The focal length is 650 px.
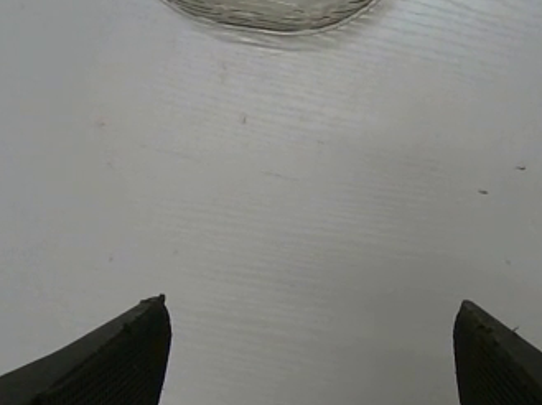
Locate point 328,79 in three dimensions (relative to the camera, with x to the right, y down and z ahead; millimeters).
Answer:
(29, -61, 327)

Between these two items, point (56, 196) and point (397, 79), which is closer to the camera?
point (397, 79)

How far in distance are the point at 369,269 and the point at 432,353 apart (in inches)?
2.24

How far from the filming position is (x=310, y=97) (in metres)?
0.330

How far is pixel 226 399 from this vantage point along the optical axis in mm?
361

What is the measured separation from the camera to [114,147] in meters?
0.354

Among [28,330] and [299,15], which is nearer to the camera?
[299,15]

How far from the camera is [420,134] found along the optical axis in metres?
0.321

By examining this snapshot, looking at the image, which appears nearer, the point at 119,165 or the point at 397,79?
the point at 397,79

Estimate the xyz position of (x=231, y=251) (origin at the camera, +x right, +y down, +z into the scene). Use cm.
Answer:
(-2.1, 2.6, 34.9)

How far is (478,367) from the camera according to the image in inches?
4.64

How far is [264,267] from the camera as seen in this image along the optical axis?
34.6 cm

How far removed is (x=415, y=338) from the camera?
0.335 m

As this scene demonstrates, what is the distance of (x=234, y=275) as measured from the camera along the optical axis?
1.149 ft

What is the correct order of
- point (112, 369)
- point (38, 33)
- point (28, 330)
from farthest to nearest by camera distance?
point (28, 330) → point (38, 33) → point (112, 369)

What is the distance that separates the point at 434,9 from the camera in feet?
1.024

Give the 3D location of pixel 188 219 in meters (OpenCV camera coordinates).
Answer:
(-0.043, 0.010, 0.351)

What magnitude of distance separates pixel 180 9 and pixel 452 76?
0.460 ft

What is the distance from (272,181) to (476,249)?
11.1cm

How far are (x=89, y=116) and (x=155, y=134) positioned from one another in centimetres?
3.7

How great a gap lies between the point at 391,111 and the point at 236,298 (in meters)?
0.129

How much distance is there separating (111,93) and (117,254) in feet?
0.283

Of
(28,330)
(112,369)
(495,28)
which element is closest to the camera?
(112,369)
